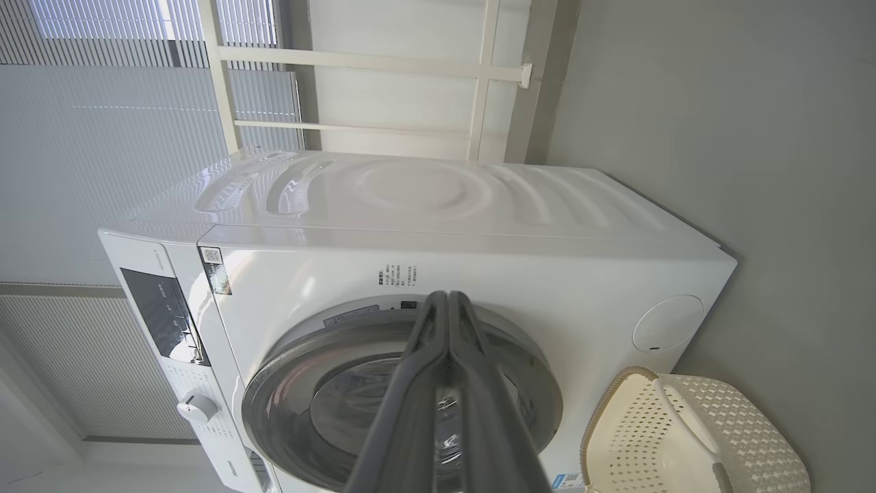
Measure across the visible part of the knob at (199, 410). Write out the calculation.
Actual size ≈ 4.8 cm
Edges: (184, 396), (209, 420)
Size in the image = √((209 − 184)² + (420 − 396)²) = 35 px
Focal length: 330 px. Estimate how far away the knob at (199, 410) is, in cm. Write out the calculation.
Depth = focal length × actual size / size in the image = 330 × 4.8 / 35 = 45.3 cm
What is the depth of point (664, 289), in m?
0.426
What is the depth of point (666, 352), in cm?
49.2
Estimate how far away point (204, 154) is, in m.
1.115
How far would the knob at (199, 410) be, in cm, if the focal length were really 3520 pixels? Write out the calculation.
Depth = focal length × actual size / size in the image = 3520 × 4.8 / 35 = 482.7 cm
